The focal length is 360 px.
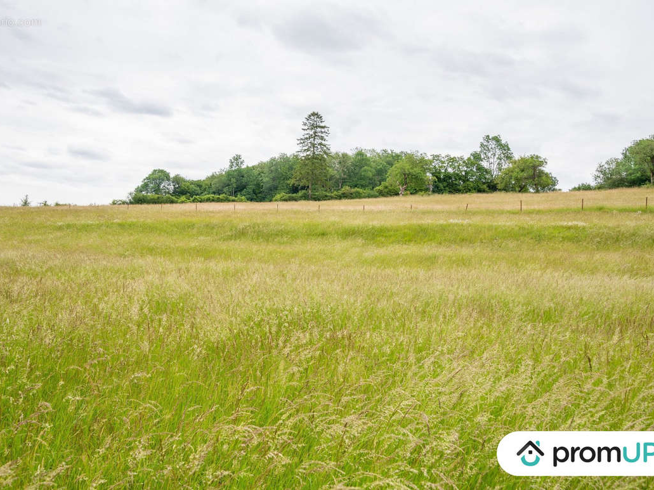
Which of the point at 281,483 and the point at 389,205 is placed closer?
the point at 281,483

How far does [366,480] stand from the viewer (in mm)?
2114

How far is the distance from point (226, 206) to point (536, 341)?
46.5m

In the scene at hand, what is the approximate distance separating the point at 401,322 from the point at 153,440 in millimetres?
3585

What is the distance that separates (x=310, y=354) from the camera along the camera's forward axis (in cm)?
374

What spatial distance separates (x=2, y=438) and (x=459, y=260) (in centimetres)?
1503

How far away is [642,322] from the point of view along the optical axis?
5.59 m

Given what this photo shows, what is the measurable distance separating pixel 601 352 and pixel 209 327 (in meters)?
4.50

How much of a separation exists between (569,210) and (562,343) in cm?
3379

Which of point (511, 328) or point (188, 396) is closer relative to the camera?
point (188, 396)

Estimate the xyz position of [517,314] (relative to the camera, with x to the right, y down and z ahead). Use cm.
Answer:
(305, 112, 598)

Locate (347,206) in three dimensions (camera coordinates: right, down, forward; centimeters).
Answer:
(239, -461, 4438)

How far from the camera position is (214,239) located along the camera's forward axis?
80.3 ft

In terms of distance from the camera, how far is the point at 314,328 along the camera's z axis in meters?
4.80

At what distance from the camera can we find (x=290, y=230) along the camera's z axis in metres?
26.4

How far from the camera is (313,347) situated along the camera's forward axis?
3.88 m

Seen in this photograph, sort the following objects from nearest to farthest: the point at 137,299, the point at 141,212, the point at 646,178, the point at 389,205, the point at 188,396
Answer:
the point at 188,396 → the point at 137,299 → the point at 141,212 → the point at 389,205 → the point at 646,178

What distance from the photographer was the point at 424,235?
24.2 m

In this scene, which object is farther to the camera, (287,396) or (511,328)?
(511,328)

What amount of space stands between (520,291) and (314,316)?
465 centimetres

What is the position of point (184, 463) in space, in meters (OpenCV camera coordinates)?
(-0.81, 1.23, 2.02)

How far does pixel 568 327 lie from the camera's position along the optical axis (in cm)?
537

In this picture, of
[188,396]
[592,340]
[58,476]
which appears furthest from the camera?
[592,340]
